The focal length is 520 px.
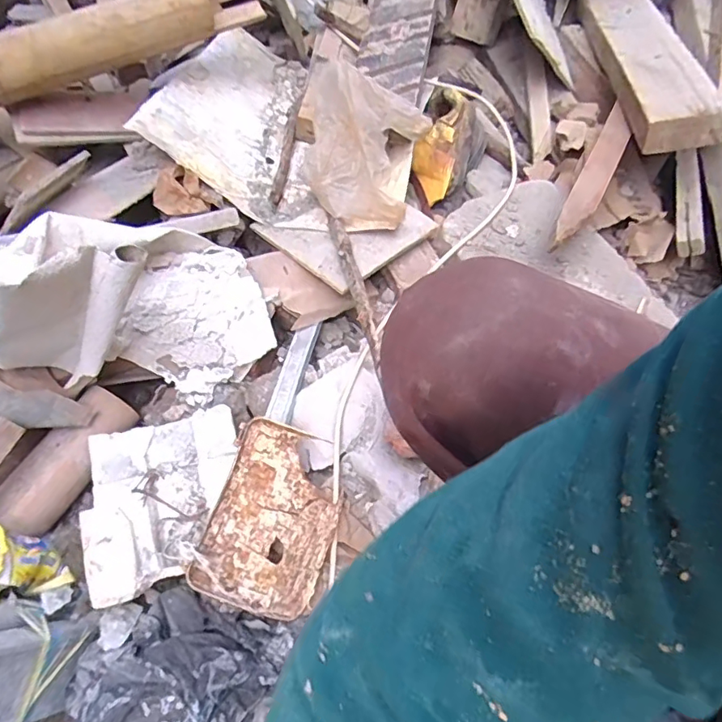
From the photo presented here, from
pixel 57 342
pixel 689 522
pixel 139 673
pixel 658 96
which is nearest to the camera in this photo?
pixel 689 522

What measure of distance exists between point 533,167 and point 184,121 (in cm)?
53.0

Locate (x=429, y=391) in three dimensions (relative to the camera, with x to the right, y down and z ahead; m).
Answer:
(0.035, 0.016, 0.269)

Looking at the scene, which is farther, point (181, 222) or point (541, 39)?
point (541, 39)

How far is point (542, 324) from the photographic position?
0.864ft

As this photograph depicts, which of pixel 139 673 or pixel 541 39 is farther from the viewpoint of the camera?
pixel 541 39

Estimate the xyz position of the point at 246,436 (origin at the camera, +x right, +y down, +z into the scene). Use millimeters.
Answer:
(-129, 85, 584)

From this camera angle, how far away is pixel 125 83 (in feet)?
2.749

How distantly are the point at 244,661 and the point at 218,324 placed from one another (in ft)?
1.232

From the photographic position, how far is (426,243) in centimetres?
75.9

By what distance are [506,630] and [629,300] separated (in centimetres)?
62.2

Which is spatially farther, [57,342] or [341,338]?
[341,338]

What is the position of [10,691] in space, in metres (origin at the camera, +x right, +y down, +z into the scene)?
(-0.306, 0.289, 0.454)

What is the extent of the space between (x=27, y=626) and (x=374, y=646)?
1.532 ft

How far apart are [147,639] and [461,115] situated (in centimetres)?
78.6

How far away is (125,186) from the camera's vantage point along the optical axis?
0.691m

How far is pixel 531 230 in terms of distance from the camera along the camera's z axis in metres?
0.740

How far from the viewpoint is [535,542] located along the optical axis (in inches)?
6.06

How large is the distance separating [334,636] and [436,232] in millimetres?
648

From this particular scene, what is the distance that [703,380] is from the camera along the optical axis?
128 millimetres

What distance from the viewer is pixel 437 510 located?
184mm

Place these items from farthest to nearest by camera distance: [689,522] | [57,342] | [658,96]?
[658,96] > [57,342] > [689,522]

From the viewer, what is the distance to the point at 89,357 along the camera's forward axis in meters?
0.567
